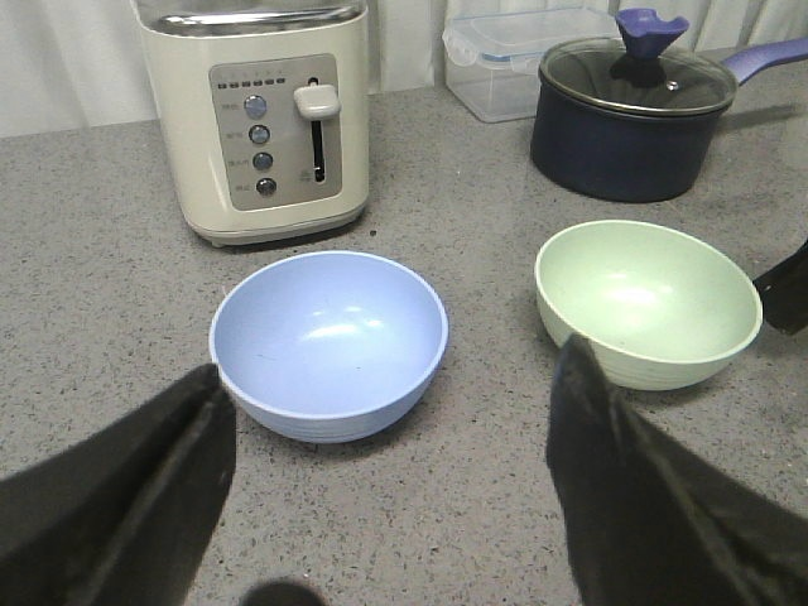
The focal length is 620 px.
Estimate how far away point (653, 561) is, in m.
0.080
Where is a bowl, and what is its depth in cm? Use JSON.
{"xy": [665, 309], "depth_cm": 44.0}
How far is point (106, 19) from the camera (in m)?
0.600
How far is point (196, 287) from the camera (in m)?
0.458
